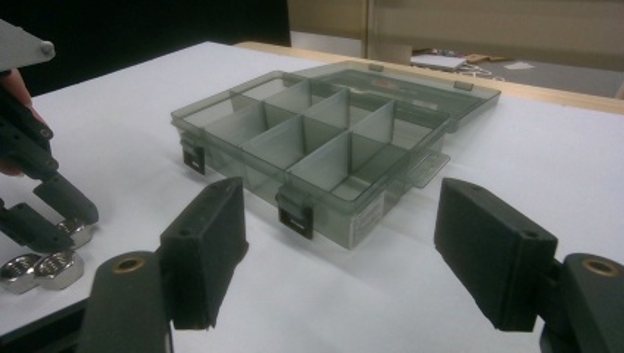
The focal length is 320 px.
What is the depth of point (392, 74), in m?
0.411
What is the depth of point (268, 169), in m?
0.205
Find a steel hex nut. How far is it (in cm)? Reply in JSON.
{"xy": [59, 269], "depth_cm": 18.5}
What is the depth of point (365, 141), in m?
0.227
